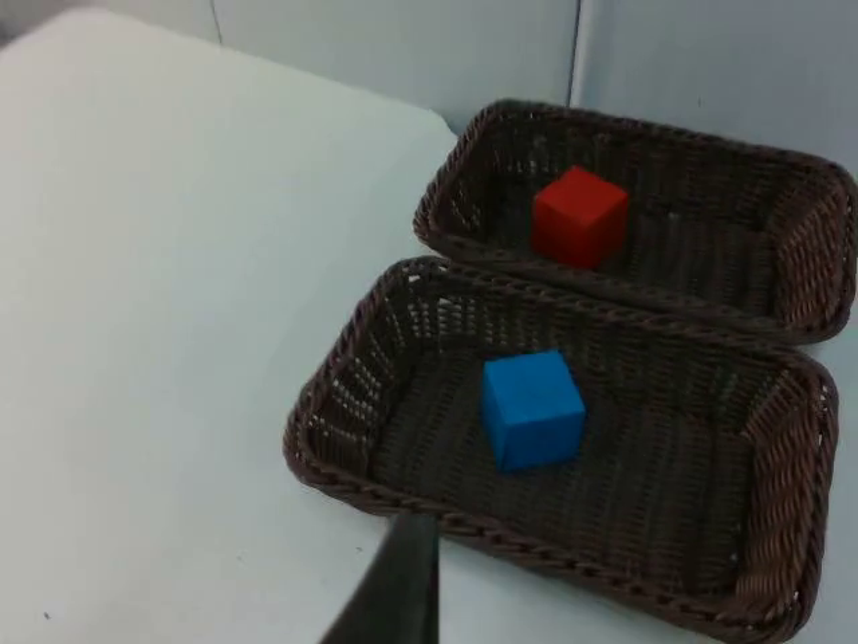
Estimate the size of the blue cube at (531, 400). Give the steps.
Physical span ~ 6.9 cm
Edge pixels: (523, 356), (543, 464)
Apparent span = sqrt((543 - 523)**2 + (464 - 356)**2) = 110 px
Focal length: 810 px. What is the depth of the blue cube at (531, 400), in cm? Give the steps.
Distance = focal length * physical span / apparent span = 810 * 6.9 / 110 = 50.8 cm
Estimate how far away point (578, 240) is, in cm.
59.0
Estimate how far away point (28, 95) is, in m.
0.845
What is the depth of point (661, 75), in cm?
66.2
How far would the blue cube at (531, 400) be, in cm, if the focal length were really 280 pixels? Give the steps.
Distance = focal length * physical span / apparent span = 280 * 6.9 / 110 = 17.6 cm
